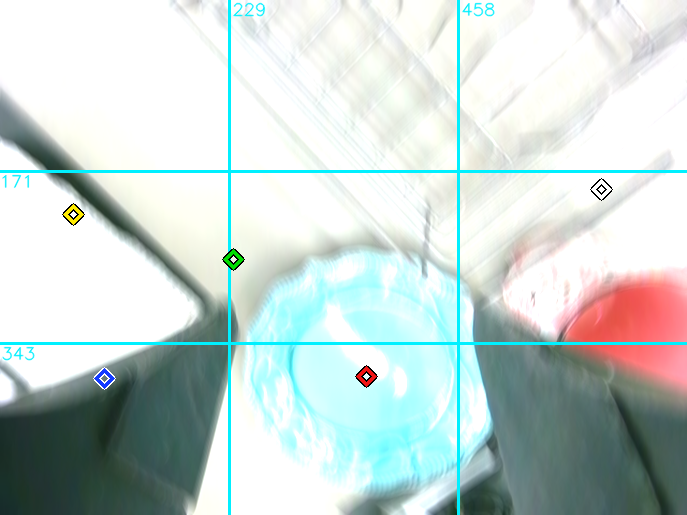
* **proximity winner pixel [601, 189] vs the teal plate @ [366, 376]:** Pixel [601, 189]
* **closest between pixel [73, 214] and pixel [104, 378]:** Pixel [104, 378]
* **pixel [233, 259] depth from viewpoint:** 34.6 cm
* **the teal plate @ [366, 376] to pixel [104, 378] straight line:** 28.5 cm
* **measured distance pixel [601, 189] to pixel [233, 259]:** 28.7 cm
